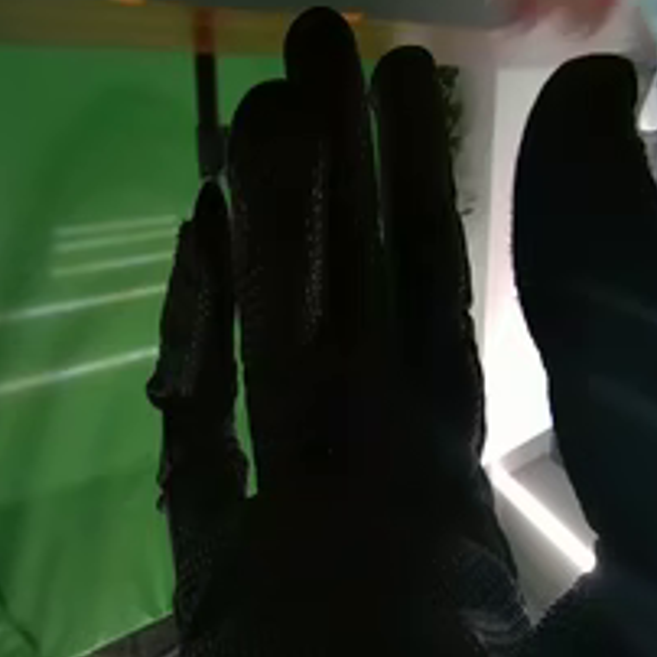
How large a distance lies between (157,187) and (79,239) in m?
0.241

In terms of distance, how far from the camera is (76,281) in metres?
1.126

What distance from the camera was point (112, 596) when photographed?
127.0cm

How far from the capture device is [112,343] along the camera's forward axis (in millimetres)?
1189

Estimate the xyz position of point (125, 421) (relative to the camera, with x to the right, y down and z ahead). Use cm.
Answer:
(-68.3, 17.5, 123.8)

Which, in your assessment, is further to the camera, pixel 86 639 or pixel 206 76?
pixel 86 639

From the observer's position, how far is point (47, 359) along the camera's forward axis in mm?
1115

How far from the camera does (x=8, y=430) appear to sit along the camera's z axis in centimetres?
109.0

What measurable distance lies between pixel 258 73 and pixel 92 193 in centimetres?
55.4

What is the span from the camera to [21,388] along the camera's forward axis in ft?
3.585

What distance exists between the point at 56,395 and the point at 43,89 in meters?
0.510

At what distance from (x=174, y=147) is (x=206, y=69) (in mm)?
898

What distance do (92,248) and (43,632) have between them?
2.334ft

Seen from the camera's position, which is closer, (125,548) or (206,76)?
(206,76)

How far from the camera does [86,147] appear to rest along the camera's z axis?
3.575ft

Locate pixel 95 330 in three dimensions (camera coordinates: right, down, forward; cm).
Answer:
(-73.8, 0.3, 116.6)

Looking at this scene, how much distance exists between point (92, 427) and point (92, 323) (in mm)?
195

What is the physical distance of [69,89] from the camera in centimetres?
105.3

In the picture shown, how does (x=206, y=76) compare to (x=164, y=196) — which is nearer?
(x=206, y=76)

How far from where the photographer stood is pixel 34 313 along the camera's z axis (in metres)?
1.086

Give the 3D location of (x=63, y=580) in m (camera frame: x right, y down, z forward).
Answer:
(-0.860, 0.460, 1.199)
